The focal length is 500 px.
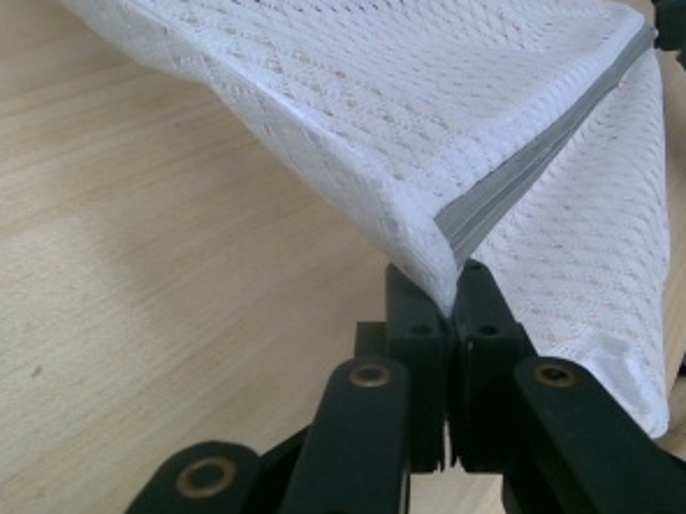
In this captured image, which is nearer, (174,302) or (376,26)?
(174,302)

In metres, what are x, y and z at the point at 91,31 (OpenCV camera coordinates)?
(-0.069, -0.063, 0.146)

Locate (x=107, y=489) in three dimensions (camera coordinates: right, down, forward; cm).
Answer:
(-5.0, 5.0, 11.1)

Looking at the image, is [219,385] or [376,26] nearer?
[219,385]

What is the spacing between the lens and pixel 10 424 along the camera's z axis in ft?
0.352

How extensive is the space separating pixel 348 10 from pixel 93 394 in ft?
0.520

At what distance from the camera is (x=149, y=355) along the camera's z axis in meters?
0.125

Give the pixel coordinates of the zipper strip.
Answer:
[536, 149]

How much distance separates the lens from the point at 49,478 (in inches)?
4.22

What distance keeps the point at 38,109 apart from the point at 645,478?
0.483ft

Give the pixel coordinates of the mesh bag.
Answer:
[381,91]

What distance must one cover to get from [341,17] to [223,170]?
0.272 ft

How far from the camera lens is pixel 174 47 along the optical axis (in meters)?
0.108

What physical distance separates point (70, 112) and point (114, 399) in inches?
2.91

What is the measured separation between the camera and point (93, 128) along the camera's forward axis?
13.7cm

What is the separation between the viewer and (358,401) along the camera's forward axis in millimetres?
66

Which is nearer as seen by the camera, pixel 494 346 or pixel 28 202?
pixel 494 346

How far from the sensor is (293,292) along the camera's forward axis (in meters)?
0.150

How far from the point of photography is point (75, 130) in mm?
134
